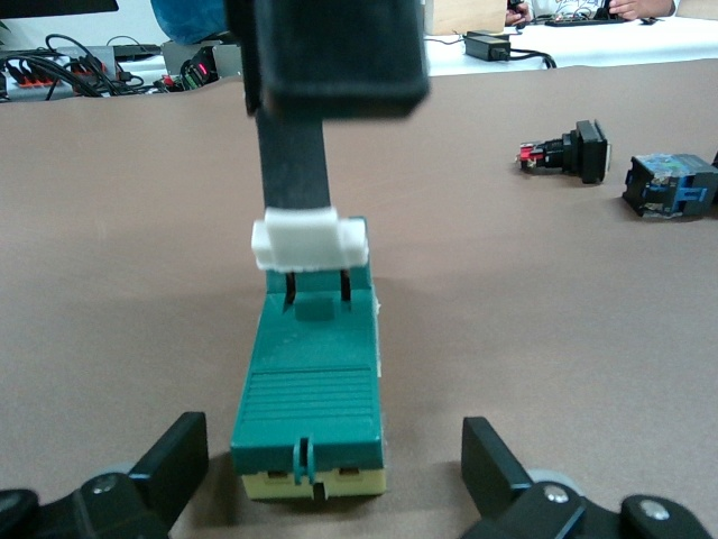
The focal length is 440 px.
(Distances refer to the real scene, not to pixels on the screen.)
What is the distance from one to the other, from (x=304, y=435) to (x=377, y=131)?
0.38 metres

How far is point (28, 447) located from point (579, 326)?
226 millimetres

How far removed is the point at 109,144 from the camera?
17.65 inches

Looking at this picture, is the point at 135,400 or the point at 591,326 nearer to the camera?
the point at 135,400

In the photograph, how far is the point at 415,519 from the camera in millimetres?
130

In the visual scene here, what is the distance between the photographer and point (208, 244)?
0.27 m

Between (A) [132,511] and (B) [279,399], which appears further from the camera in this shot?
(B) [279,399]

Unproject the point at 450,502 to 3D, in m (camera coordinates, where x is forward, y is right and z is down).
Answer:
(0.134, 0.027, 0.070)

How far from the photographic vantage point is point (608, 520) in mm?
98

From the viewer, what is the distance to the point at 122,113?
0.55 metres

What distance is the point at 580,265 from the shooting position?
23.4cm

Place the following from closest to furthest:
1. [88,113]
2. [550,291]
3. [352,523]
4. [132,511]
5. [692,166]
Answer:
1. [132,511]
2. [352,523]
3. [550,291]
4. [692,166]
5. [88,113]

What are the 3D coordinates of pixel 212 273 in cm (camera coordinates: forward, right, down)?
(24.3, -8.4, -0.1)

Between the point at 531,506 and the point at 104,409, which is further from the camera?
the point at 104,409

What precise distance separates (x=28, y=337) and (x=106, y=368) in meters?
0.05

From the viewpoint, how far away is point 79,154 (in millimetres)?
425

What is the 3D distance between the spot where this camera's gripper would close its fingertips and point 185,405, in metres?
0.06

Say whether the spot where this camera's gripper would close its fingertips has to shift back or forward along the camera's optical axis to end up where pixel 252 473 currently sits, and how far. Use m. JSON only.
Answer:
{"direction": "back", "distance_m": 0.041}

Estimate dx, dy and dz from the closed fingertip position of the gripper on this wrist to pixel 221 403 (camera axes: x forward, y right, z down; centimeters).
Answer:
(0.4, -4.4, -1.2)

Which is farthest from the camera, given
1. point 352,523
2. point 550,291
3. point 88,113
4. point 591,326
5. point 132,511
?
point 88,113

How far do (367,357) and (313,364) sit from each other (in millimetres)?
18

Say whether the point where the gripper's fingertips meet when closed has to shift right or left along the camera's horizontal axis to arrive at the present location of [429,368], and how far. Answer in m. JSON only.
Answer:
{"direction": "right", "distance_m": 0.038}

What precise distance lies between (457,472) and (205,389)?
0.10 meters

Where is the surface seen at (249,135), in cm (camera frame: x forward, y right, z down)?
(45.1, -11.7, -14.5)

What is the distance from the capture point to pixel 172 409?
16.7cm

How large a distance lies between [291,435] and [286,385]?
18 millimetres

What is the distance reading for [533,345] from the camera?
7.37 inches
